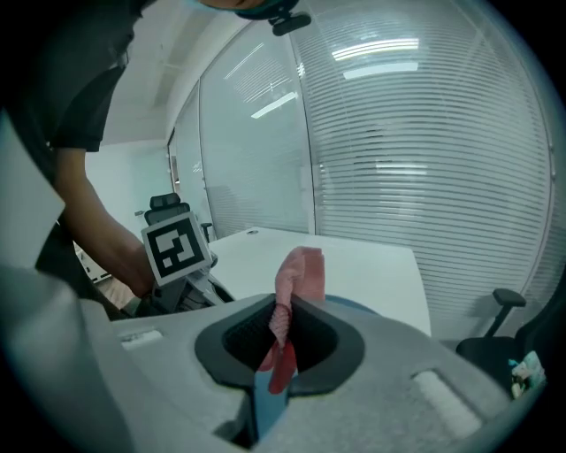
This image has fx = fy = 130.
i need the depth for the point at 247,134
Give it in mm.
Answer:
692 millimetres
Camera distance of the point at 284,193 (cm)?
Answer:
66.1 centimetres
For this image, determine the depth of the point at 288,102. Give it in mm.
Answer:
489 millimetres
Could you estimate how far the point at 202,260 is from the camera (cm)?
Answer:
13.3 centimetres
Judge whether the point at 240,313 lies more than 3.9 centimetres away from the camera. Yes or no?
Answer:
yes
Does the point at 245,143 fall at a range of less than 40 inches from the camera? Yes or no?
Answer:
yes
